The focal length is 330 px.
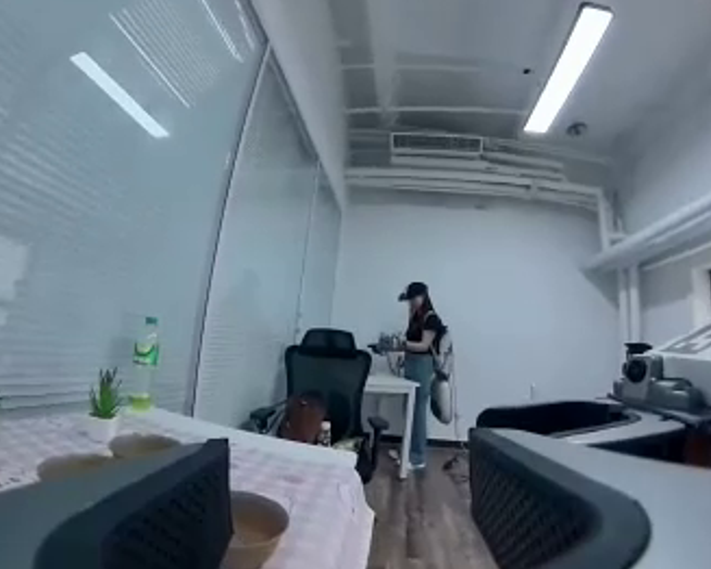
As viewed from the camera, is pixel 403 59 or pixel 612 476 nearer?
pixel 612 476

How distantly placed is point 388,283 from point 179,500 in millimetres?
3490

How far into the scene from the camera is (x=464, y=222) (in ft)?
11.77

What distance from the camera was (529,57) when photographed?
7.450ft

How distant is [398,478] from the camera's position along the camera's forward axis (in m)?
2.40

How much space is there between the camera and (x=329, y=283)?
3.29 m

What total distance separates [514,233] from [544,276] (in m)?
0.59

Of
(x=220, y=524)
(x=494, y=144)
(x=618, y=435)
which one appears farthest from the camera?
(x=494, y=144)

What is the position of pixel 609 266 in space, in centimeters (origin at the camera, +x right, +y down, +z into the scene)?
(273.5, -17.8, 303.4)

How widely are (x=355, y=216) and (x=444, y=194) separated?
107.8cm

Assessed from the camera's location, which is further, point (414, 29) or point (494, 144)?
point (494, 144)

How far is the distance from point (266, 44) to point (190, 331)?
1383 millimetres

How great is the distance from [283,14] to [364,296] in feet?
8.79

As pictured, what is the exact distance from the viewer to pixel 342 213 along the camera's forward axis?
3.65 m

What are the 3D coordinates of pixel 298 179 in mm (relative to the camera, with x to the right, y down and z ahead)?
(-373, -698, 2079)

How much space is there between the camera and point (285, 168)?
5.994 ft

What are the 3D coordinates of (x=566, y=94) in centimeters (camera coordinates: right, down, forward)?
(152.3, -134.9, 191.4)

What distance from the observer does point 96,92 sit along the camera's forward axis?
568mm

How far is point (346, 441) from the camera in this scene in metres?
1.70

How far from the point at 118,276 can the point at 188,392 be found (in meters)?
0.53

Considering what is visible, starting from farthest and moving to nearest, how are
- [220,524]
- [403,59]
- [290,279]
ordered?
1. [403,59]
2. [290,279]
3. [220,524]

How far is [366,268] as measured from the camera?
3.59 metres

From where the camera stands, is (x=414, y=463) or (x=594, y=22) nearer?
(x=594, y=22)
